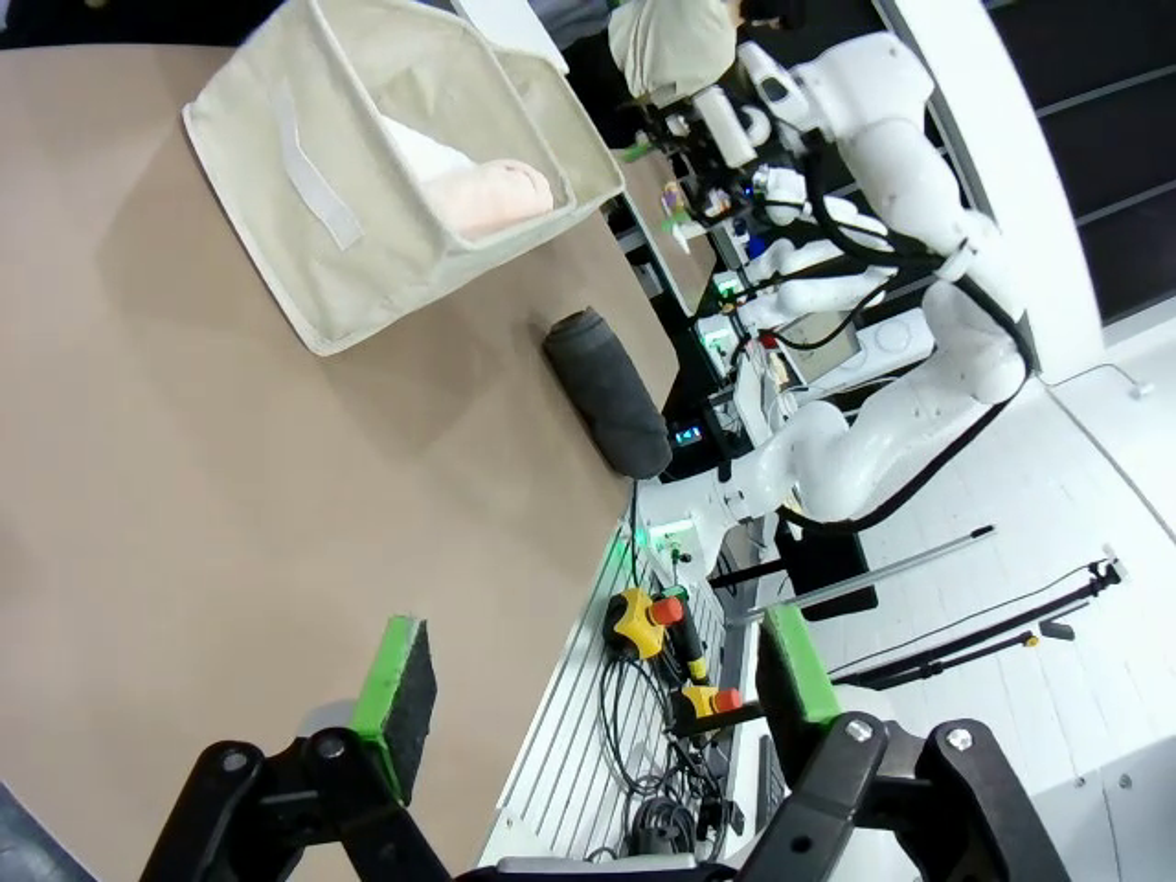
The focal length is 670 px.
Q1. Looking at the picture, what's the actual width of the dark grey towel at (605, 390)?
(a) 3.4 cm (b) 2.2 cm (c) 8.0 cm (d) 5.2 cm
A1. c

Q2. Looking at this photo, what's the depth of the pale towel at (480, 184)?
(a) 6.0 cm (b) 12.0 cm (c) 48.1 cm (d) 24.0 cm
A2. c

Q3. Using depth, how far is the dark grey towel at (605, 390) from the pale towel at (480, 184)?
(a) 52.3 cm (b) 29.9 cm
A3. b

